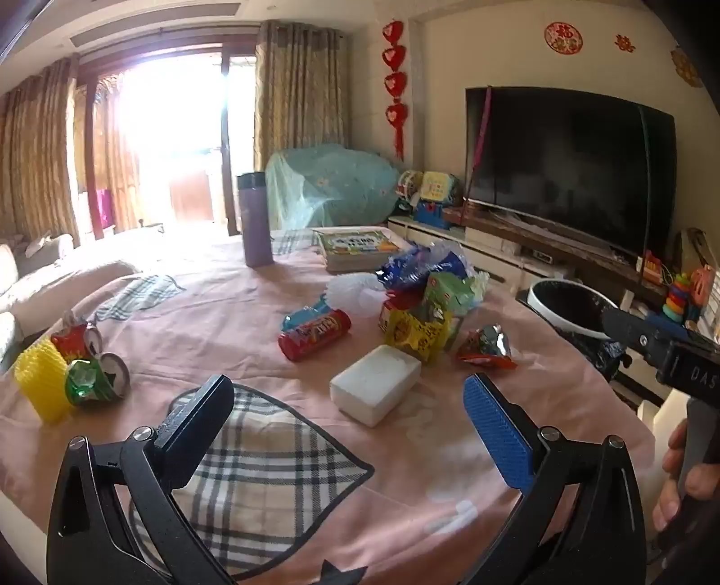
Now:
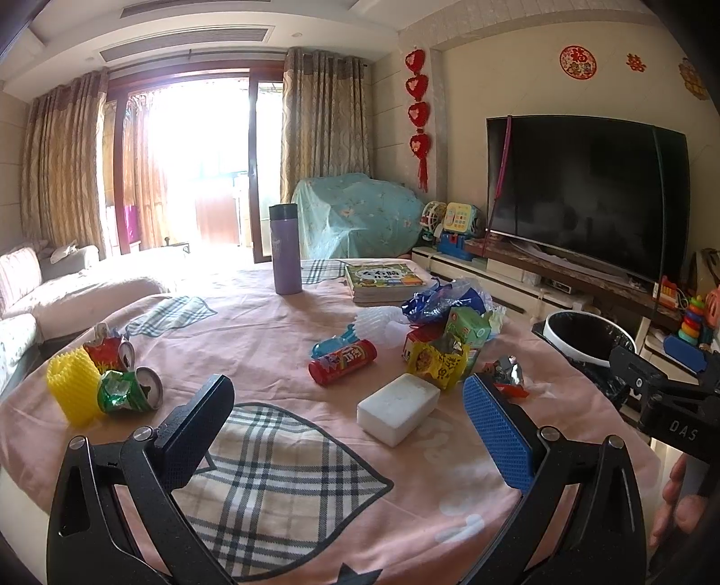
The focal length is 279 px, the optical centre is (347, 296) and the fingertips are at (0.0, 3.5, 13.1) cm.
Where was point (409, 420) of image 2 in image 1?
[389, 397]
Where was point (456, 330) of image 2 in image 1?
[436, 296]
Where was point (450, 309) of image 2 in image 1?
[429, 274]
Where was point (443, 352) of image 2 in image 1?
[422, 321]
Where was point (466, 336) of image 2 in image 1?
[448, 303]
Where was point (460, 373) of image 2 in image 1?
[442, 343]
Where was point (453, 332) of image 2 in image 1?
[433, 299]
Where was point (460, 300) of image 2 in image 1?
[440, 265]
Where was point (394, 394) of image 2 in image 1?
[372, 368]
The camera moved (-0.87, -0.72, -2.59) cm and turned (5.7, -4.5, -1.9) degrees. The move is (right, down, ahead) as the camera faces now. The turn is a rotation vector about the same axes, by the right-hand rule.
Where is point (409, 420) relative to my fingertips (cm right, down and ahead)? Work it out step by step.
Match in image 1: (389, 397)
Lens distortion: too large to triangulate
Depth: about 23.1 cm
Right of the camera: about 5.7 cm
Down from the camera: about 11.3 cm
From the fingertips = (right, down, depth) - fingertips = (5.7, 11.3, 23.1) - (0.0, 3.5, 13.1) = (5.7, 7.8, 10.0) cm
Between the fingers? no
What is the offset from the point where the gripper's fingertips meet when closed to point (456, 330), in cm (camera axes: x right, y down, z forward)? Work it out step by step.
Match in image 1: (436, 296)
Lens distortion: small
Without the rotation = (436, 296) rotated by (-5.7, 4.5, 1.9) degrees = (461, 328)
Shift in x = 461 - 456 = 5 px, too small to triangulate
Depth: about 30.5 cm
Right of the camera: about 12.7 cm
Down from the camera: about 4.0 cm
From the fingertips = (right, down, depth) - fingertips = (12.7, 4.0, 30.5) - (0.0, 3.5, 13.1) = (12.7, 0.5, 17.4) cm
Between the fingers? no
